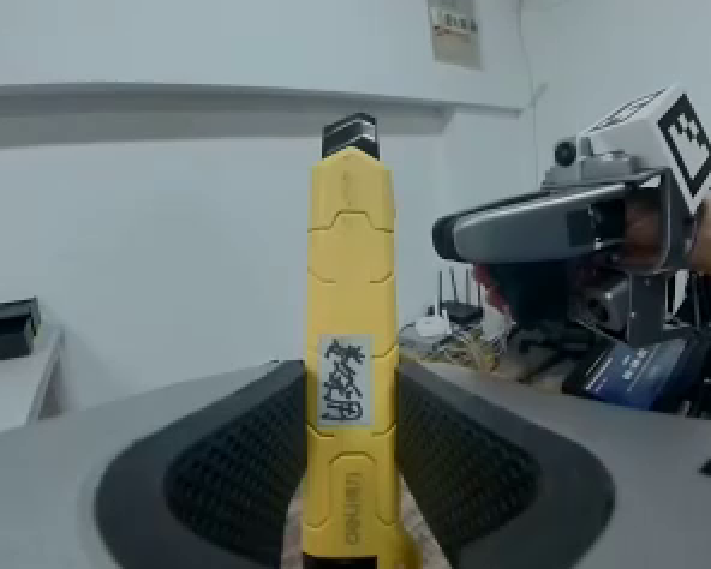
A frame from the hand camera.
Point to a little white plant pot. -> not found
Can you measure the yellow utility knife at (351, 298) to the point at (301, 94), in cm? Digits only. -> 127.0
